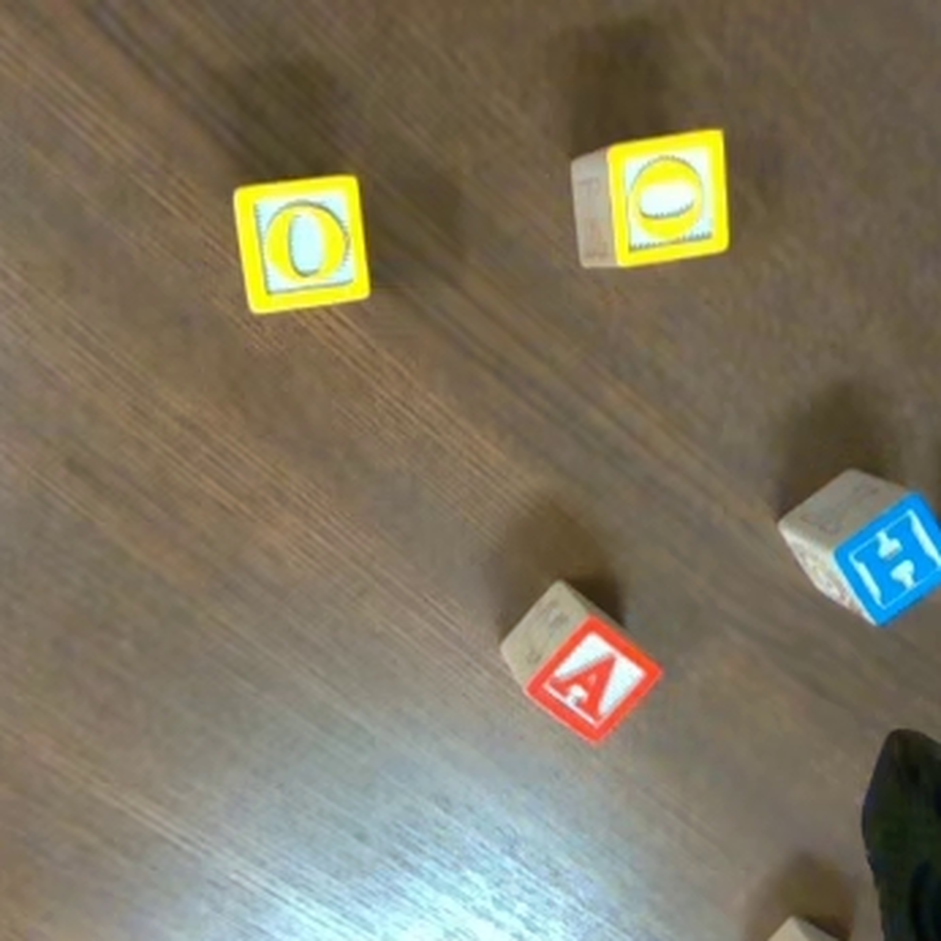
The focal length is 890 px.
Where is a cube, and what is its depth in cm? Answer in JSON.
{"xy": [300, 216], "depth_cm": 21.5}
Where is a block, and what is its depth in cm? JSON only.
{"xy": [651, 186], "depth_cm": 22.1}
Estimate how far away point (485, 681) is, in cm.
28.4
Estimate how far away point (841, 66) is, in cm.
24.8
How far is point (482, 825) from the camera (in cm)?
29.6
